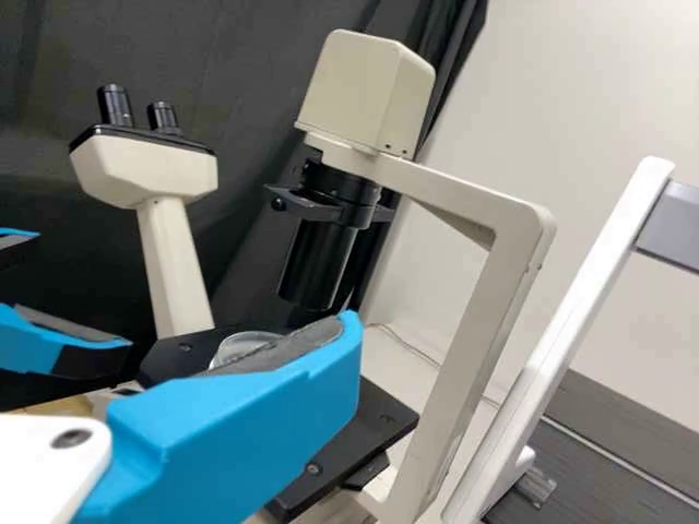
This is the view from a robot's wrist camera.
**Question:** Along the viewing direction, how far away is the spot at pixel 485,207? Reply in plain English.
**Answer:** Along the camera's viewing axis, the spot at pixel 485,207 is 11.1 inches out.

**Question:** Let me check the distance from the spot at pixel 440,182 to the spot at pixel 485,207. Reply in plain English.
**Answer:** The distance separating the spot at pixel 440,182 and the spot at pixel 485,207 is roughly 1.2 inches.

**Question:** The spot at pixel 481,203 is how far from the camera? Reply in plain English.
**Answer:** The spot at pixel 481,203 sits 11.1 inches from the camera.

**Question:** What is the depth value of the spot at pixel 440,182? Reply in plain English.
**Answer:** Judging by eye, the spot at pixel 440,182 is 11.6 inches from the camera.

